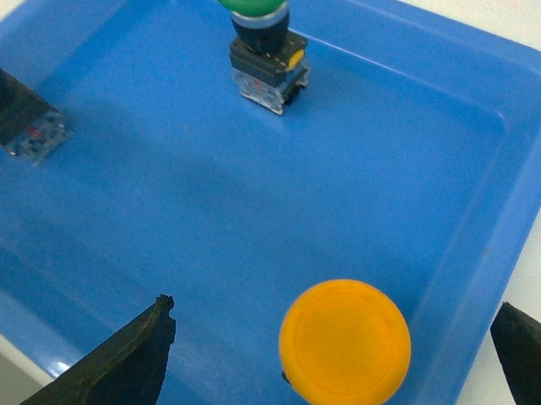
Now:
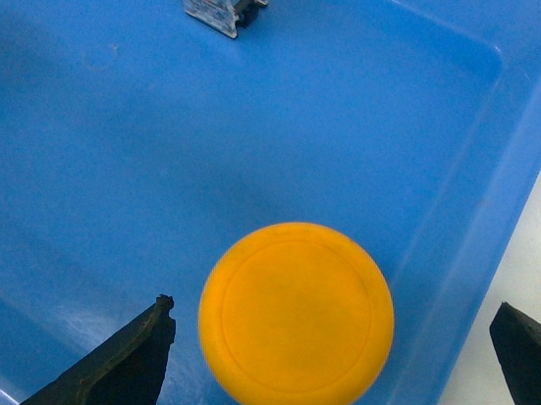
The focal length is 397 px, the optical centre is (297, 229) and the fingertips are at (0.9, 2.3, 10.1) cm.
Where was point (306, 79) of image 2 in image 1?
[341, 145]
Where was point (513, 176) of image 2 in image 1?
[510, 228]
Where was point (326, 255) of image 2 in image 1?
[363, 302]
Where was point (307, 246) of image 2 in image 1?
[350, 297]
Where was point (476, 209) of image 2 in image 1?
[480, 258]
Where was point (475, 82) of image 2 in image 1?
[483, 145]
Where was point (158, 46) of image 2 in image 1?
[220, 123]
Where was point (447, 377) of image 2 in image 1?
[459, 391]
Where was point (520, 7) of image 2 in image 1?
[516, 85]
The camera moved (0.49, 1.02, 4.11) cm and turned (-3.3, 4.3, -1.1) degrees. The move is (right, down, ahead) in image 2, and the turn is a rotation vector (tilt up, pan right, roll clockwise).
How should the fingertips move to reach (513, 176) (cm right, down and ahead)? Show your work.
In image 1: (510, 228)
Lens distortion: small
Corrected for the turn = (510, 228) rotated by (3.3, -4.3, 1.1) degrees = (474, 209)
Disparity in x = 474 − 513 = -39 px
Pixels from centre = 474 − 297 = 177 px
Depth = (focal length × move right − pixels from centre × move ahead) / disparity = (397 × 0.49 − 177 × 4.11) / (-39) = (194.53 − 727.47) / (-39) = -532.94 / (-39) = 13.7 cm
Right of the camera = (x − centre x) × depth / focal length = (513 − 297) × 13.7 / 397 = 7.5 cm
Down from the camera = (y − centre y) × depth / focal length = (176 − 229) × 13.7 / 397 = -1.8 cm
From the fingertips = (right, down, depth) − fingertips = (7.5, -1.8, 13.7) − (0.9, 2.3, 10.1) = (6.6, -4.1, 3.6) cm
Between the fingers? no
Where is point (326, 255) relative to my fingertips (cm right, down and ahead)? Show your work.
In image 1: (363, 302)
Lens distortion: small
Corrected for the turn = (363, 302) rotated by (3.3, -4.3, 1.1) degrees = (331, 279)
Disparity in y = 279 − 255 = 24 px
Pixels from centre = 279 − 229 = 50 px
Depth = (focal length × move down − pixels from centre × move ahead) / disparity = (397 × 1.02 − 50 × 4.11) / 24 = (404.94 − 205.5) / 24 = 199.44 / 24 = 8.3 cm
Right of the camera = (x − centre x) × depth / focal length = (326 − 297) × 8.3 / 397 = 0.6 cm
Down from the camera = (y − centre y) × depth / focal length = (255 − 229) × 8.3 / 397 = 0.5 cm
From the fingertips = (right, down, depth) − fingertips = (0.6, 0.5, 8.3) − (0.9, 2.3, 10.1) = (-0.3, -1.8, -1.8) cm
Between the fingers? no
